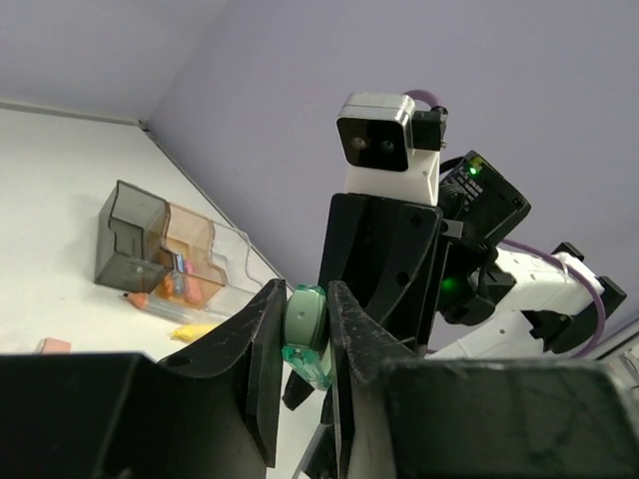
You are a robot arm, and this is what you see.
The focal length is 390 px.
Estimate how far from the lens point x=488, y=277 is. 343 mm
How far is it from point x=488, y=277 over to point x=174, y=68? 824 mm
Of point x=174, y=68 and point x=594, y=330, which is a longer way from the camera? Point x=174, y=68
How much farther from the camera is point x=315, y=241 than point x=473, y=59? 166 mm
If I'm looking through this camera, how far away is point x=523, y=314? 512 mm
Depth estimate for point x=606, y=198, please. 675 mm
